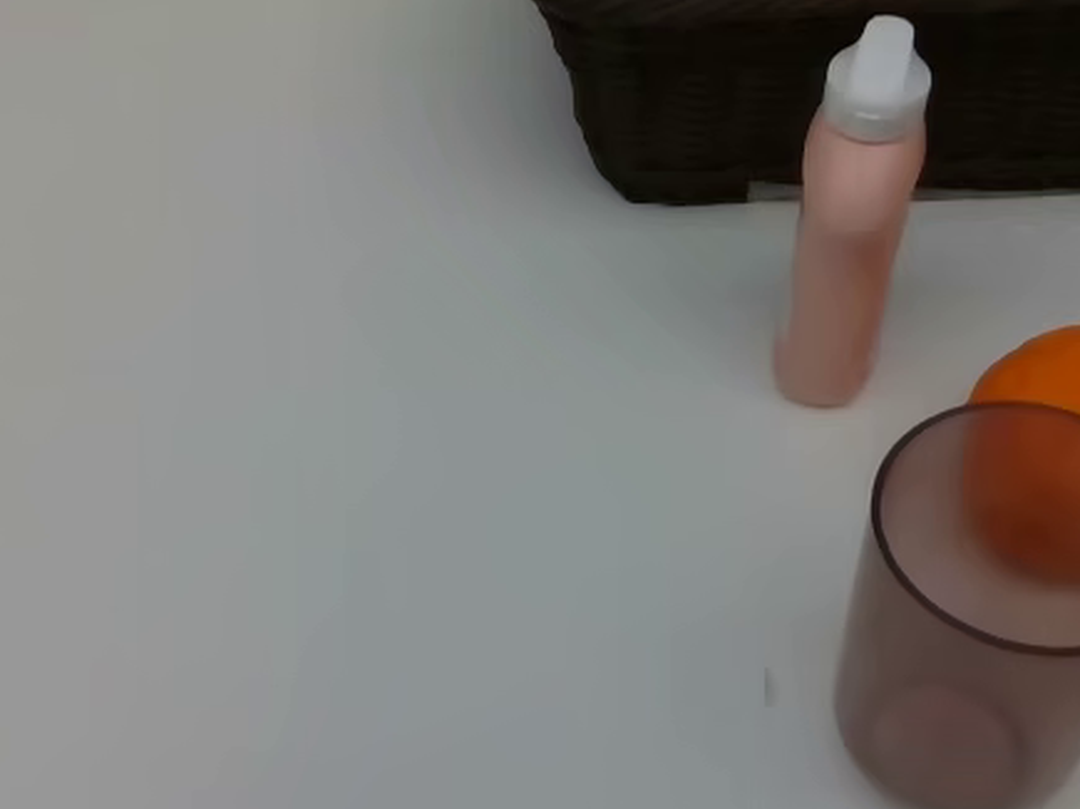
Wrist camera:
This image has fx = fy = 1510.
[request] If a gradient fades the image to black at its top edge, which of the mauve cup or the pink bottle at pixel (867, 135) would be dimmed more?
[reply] The pink bottle
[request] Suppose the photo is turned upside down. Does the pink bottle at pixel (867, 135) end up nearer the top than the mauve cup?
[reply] No
